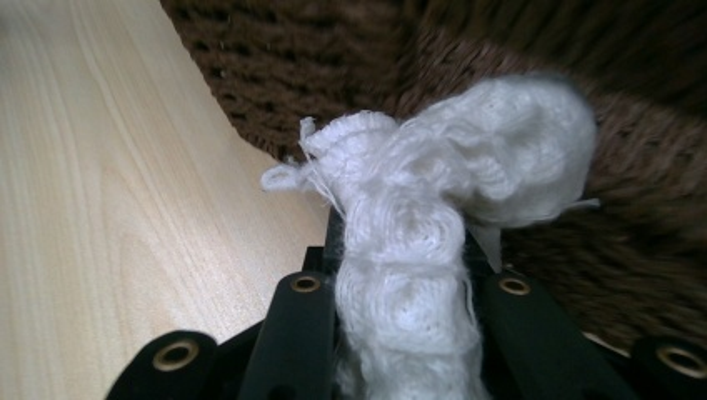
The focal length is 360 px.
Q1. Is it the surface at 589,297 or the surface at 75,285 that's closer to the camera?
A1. The surface at 589,297 is nearer.

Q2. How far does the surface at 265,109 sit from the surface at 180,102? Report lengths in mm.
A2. Looks like 82mm.

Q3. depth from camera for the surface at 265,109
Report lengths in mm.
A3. Approximately 131mm.

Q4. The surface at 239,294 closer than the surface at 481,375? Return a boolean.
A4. False

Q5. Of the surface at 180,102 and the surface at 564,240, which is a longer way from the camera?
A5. The surface at 180,102 is more distant.

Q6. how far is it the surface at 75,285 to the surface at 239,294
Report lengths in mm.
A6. Estimated: 68mm.

